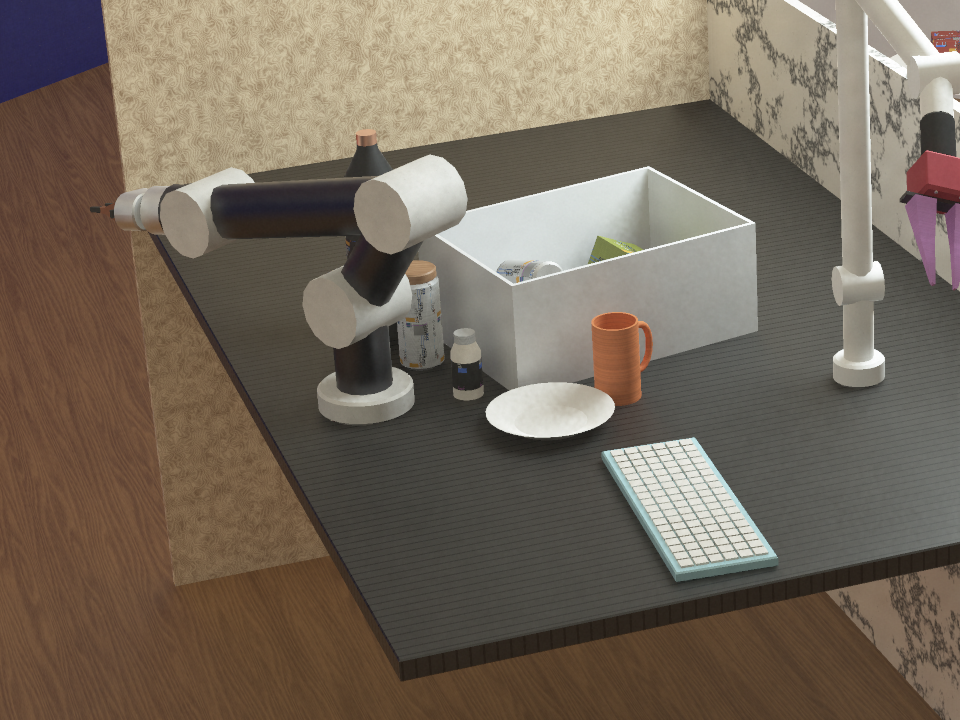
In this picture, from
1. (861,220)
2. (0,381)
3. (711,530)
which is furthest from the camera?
(0,381)

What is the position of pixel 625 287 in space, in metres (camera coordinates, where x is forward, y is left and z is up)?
(3.801, -0.206, 0.103)

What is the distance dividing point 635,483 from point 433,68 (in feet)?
4.80

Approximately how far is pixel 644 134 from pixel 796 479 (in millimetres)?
1397

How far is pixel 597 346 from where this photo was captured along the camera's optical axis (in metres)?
3.71

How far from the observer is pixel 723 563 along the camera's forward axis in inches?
128.57

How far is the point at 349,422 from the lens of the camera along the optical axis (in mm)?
3724

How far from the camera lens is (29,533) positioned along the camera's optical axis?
5.21 m

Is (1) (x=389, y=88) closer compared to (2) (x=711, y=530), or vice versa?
(2) (x=711, y=530)

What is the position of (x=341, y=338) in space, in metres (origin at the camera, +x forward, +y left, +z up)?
(3.683, 0.190, 0.030)

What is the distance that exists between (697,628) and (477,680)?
0.41 metres

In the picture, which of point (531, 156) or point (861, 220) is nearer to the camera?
point (861, 220)

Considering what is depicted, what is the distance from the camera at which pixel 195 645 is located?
4.76m

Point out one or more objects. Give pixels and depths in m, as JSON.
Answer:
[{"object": "keyboard", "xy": [688, 510], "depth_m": 3.393}, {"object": "jar", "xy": [422, 320], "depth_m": 3.846}]

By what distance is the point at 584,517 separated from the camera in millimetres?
3431

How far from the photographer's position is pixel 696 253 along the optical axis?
383.9 centimetres

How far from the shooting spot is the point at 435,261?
3.93 metres

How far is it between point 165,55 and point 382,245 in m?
1.16
